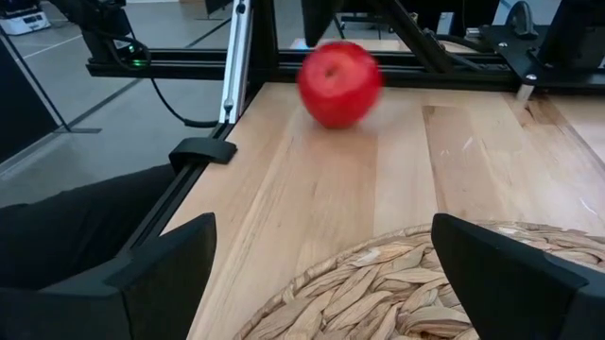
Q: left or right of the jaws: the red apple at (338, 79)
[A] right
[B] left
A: [A] right
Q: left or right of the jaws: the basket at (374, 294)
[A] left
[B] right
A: [B] right
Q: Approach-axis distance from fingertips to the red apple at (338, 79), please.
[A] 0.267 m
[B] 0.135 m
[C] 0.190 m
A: [C] 0.190 m
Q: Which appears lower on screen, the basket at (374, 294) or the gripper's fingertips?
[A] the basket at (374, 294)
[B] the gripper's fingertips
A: [A] the basket at (374, 294)
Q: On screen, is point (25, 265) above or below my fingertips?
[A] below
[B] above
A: [A] below
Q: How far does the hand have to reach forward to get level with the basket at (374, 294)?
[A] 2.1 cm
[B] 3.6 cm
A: [B] 3.6 cm
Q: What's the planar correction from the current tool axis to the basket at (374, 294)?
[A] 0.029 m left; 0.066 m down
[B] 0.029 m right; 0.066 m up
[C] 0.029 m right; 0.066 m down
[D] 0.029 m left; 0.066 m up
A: [C] 0.029 m right; 0.066 m down
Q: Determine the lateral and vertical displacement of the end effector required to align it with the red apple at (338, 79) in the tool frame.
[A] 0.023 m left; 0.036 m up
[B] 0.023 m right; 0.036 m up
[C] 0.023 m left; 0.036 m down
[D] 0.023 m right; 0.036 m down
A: [B] 0.023 m right; 0.036 m up
